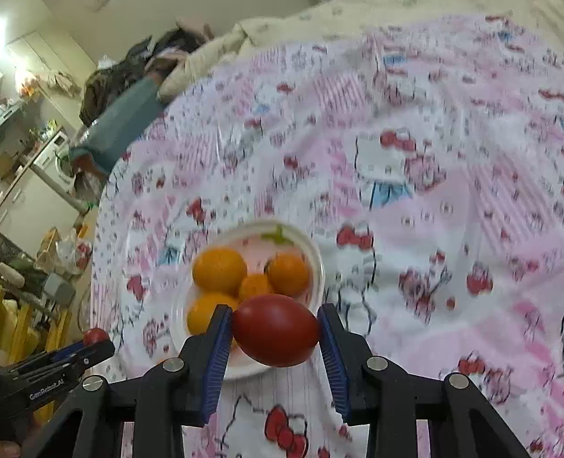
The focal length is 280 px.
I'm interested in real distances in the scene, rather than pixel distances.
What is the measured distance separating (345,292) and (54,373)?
260mm

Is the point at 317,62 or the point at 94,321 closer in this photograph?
the point at 94,321

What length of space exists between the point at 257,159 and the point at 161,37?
121.8cm

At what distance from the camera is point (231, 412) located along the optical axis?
232 mm

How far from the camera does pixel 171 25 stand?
43.79 inches

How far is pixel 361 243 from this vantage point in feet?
0.913

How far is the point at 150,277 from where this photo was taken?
0.390 metres

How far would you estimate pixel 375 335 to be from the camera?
0.215 metres

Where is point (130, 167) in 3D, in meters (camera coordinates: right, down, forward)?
(-0.326, -0.136, 0.531)

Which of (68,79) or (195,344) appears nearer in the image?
(195,344)

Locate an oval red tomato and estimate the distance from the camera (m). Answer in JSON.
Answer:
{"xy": [275, 337], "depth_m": 0.104}

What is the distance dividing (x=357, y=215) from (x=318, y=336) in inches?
8.37

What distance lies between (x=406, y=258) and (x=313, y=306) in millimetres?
99

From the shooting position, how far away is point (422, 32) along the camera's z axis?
0.504m

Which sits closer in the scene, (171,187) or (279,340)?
(279,340)

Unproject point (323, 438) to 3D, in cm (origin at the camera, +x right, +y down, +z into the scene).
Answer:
(3.6, 17.3, 18.1)

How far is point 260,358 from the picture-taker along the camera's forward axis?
11.0 cm

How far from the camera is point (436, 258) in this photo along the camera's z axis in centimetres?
23.0
